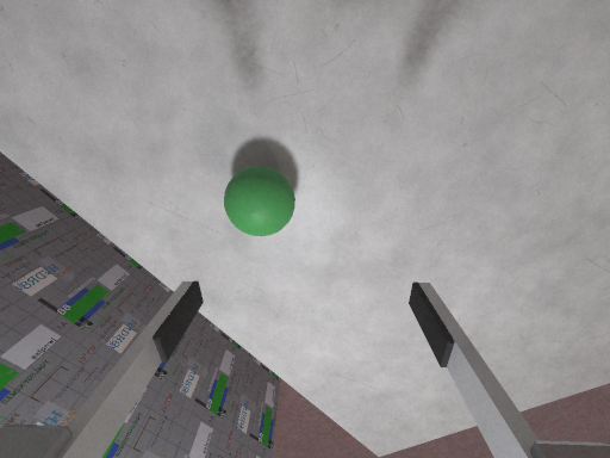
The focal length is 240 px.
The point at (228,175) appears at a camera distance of 26cm.
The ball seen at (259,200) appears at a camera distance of 20cm.
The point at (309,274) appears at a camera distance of 31cm.
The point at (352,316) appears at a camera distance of 34cm.
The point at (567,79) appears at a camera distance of 21cm.
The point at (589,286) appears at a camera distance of 31cm.
